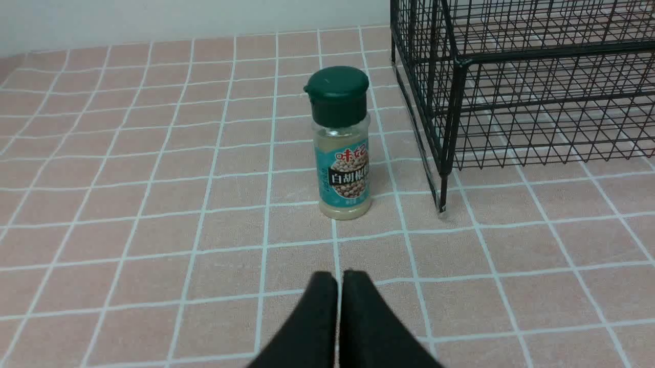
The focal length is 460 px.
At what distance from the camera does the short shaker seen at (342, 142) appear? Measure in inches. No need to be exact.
Roughly 11 in.

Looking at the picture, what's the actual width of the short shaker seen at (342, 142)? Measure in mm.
That'd be about 34 mm.

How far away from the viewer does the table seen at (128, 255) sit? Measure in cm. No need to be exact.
31 cm, roughly.

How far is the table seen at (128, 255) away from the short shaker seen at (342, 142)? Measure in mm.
Best guess: 163 mm.

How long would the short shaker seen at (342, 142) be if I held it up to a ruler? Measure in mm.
That's around 107 mm.

